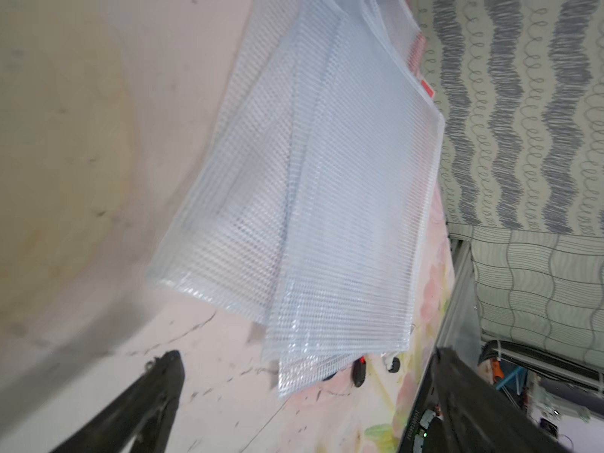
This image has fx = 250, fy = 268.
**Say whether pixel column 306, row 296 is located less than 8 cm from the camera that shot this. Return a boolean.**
false

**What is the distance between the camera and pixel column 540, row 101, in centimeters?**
28 cm

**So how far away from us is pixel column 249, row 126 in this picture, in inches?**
5 in

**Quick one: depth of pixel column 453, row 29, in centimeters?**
29 cm

